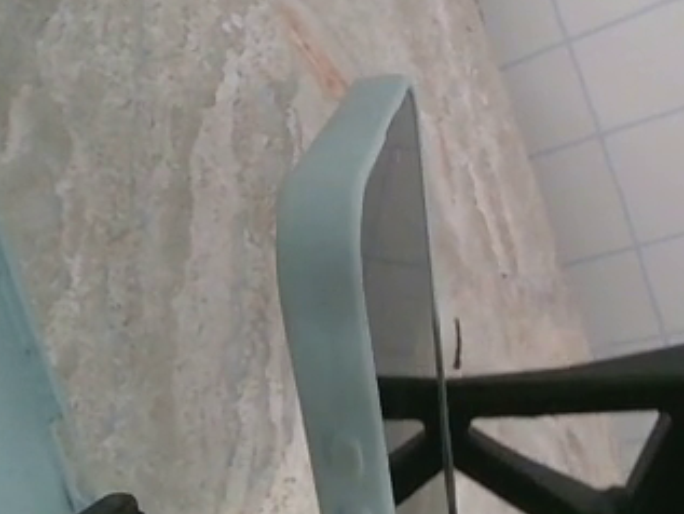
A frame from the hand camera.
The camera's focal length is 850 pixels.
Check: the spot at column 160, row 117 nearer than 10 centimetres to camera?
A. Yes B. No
B.
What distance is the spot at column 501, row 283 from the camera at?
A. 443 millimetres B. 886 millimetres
A.
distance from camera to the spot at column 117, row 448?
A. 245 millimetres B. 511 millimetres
A.
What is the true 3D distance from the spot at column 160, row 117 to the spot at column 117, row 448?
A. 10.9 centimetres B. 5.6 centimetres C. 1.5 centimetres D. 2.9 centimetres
A.
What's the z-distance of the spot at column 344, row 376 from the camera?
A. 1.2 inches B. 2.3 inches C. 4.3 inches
C.
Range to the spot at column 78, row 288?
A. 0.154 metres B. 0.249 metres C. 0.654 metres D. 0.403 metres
B.
